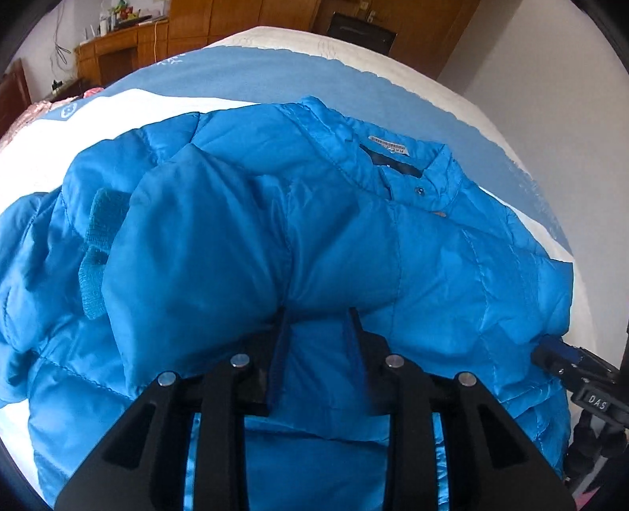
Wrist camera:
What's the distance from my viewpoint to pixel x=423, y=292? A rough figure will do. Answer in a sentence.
From where the picture was taken, pixel x=423, y=292 is about 14 centimeters away.
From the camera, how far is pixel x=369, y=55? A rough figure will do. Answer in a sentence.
Seen from the camera, pixel x=369, y=55 lies at a depth of 55 centimeters.
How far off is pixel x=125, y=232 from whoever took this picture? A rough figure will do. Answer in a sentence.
The z-distance from the camera to pixel x=125, y=232 is 9 centimeters.
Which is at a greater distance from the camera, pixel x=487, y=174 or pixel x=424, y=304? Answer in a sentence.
In terms of distance to the camera, between pixel x=487, y=174 and pixel x=424, y=304 the larger belongs to pixel x=487, y=174.
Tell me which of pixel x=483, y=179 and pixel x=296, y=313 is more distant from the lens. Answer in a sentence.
Of the pair pixel x=483, y=179 and pixel x=296, y=313, the one farther out is pixel x=483, y=179.
